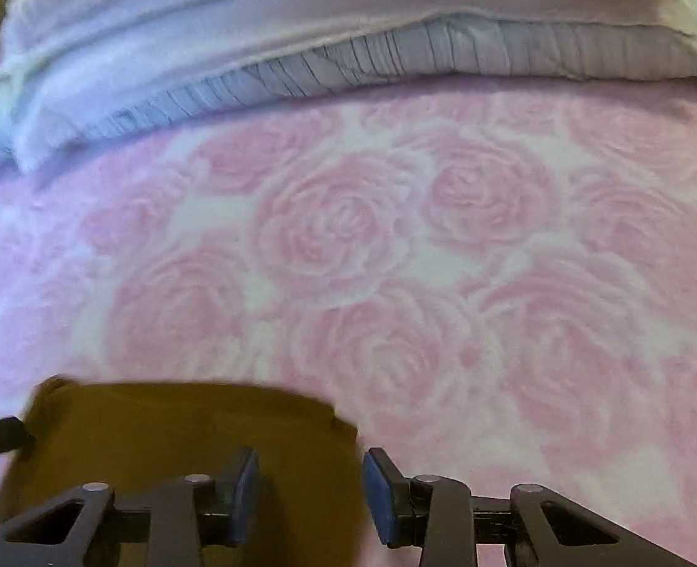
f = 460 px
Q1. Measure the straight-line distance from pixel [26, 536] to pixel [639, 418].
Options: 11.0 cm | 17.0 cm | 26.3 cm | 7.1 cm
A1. 26.3 cm

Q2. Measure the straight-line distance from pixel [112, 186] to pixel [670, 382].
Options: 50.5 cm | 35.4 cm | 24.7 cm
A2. 50.5 cm

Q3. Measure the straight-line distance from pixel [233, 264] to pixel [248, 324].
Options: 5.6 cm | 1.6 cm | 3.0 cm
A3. 5.6 cm

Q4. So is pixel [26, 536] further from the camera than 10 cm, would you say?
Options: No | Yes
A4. No

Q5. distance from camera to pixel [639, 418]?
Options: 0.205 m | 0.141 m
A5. 0.205 m

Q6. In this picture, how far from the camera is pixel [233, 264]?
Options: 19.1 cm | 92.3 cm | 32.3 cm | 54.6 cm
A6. 32.3 cm

